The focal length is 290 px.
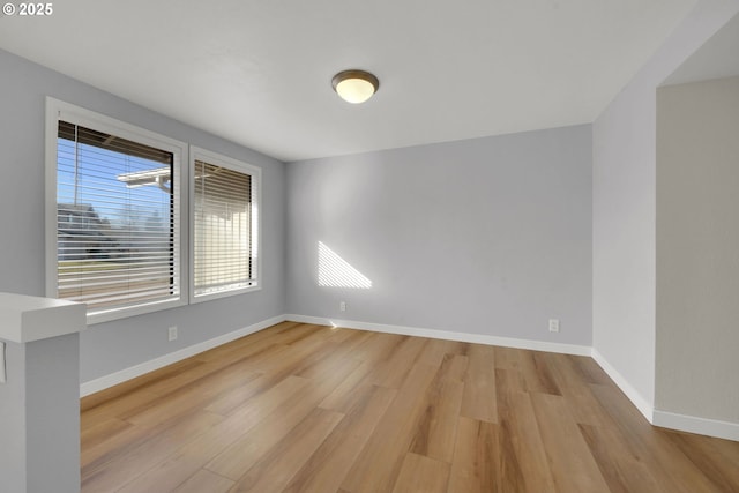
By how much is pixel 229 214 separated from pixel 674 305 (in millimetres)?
4150

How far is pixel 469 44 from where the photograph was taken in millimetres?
1850

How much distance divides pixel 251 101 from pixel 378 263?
234cm

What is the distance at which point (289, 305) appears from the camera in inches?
178

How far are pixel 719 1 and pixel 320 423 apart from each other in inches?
122

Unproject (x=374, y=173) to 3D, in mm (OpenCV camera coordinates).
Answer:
(70, -981, 3959)

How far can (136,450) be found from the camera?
1.68 metres

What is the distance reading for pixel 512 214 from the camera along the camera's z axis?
10.9ft

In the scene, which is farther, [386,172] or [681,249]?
[386,172]

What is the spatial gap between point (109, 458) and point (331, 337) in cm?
229

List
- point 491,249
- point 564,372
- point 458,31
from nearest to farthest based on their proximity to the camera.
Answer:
1. point 458,31
2. point 564,372
3. point 491,249

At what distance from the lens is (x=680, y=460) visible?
5.28 ft

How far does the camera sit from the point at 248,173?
12.7 ft

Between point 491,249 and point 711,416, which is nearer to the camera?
point 711,416

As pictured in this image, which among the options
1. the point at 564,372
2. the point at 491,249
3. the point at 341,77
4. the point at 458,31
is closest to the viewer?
the point at 458,31

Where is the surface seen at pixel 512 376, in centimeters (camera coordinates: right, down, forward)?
(126, 116, 260)

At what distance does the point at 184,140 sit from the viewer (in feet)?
9.97

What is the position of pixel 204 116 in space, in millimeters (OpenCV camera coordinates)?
(-1613, -1279, 2879)

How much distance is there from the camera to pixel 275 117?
291cm

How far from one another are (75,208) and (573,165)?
452 cm

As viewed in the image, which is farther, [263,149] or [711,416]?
[263,149]

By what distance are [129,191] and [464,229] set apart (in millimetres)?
3415

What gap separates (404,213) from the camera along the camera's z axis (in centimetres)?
381
